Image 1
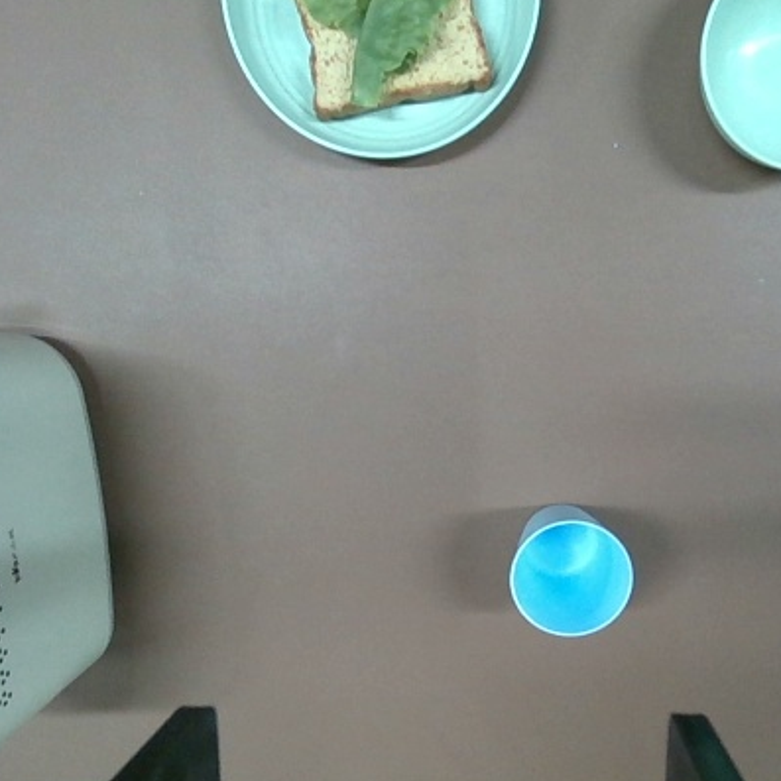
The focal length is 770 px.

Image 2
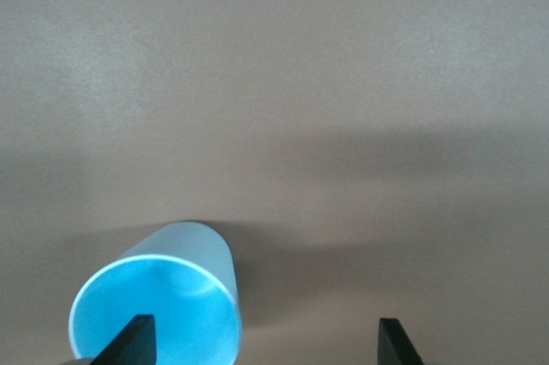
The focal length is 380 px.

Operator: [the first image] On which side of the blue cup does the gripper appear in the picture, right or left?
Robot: Left.
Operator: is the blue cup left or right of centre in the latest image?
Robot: Left.
